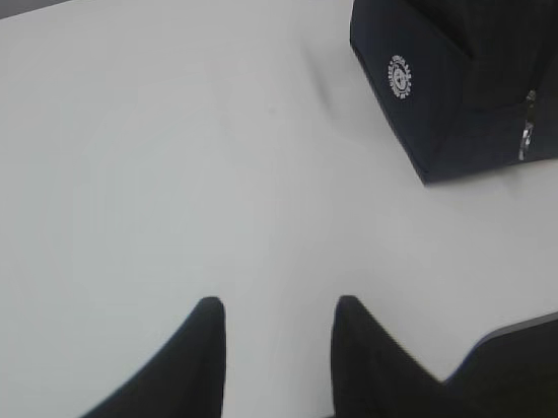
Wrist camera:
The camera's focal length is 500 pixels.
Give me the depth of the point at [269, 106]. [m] 0.518 m.
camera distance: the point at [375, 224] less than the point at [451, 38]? No.
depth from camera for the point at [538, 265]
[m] 0.376 m.
